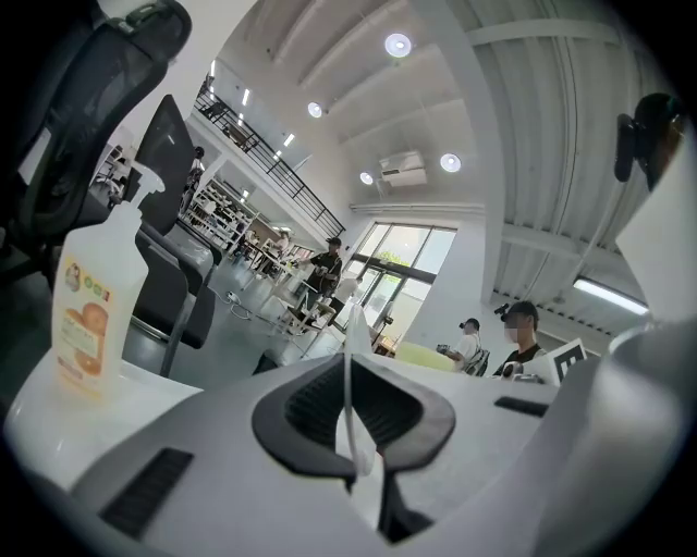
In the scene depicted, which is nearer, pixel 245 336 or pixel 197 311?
pixel 197 311

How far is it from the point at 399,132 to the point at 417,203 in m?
2.250

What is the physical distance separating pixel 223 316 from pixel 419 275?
440.0cm

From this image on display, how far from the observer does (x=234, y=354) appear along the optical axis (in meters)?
1.093

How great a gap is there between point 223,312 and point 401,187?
605.0 cm

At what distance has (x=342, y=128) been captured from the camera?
448.2cm

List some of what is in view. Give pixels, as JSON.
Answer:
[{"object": "plate", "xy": [350, 346]}, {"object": "bottle", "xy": [96, 300]}]

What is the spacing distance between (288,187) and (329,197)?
1679 millimetres

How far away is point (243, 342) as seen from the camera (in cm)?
130.8

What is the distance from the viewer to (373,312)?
15.284 ft

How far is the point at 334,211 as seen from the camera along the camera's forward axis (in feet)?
21.235

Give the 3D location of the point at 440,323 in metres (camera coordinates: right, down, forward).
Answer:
(2.028, 1.044, 3.153)

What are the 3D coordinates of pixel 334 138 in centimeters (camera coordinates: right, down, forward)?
(-38.5, -499.5, 499.5)

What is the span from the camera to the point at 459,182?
3770 millimetres

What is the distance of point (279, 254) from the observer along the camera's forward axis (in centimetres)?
435.8

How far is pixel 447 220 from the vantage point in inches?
167.10

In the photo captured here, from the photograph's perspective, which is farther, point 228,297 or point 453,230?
point 453,230

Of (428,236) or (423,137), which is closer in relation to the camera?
(423,137)
